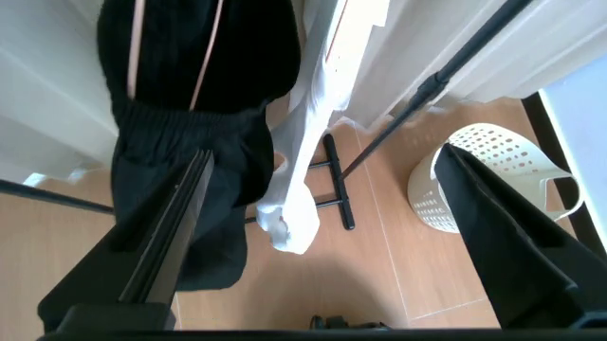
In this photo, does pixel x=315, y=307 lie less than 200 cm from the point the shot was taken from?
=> yes
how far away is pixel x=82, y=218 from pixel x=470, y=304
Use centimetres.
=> about 157.5 cm
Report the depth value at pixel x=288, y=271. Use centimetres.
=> about 119.1 cm
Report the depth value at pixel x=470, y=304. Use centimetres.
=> about 119.7 cm
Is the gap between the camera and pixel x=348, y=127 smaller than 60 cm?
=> no
